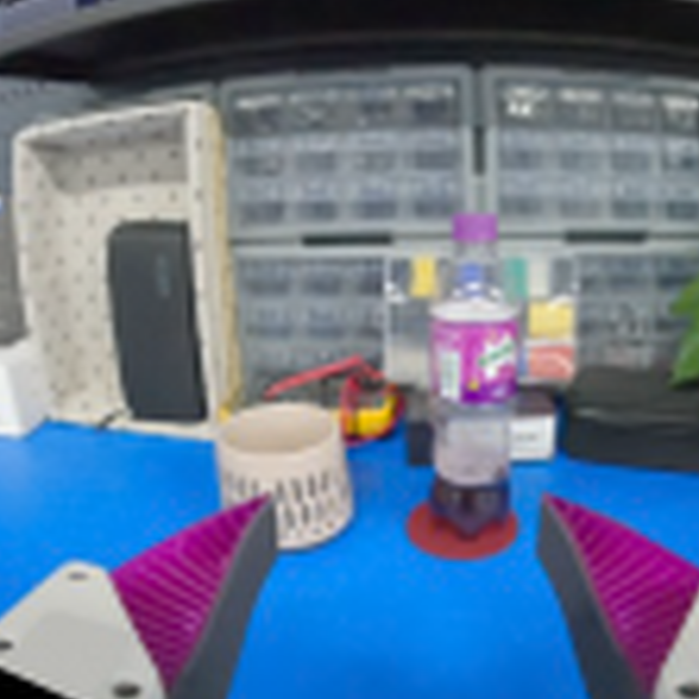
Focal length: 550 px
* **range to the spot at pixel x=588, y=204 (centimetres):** 53.7
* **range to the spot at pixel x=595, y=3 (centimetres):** 40.7
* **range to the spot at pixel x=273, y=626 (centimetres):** 32.3
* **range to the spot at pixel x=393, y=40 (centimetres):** 64.9
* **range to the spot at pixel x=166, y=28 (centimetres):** 49.3
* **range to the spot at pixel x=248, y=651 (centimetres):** 29.9
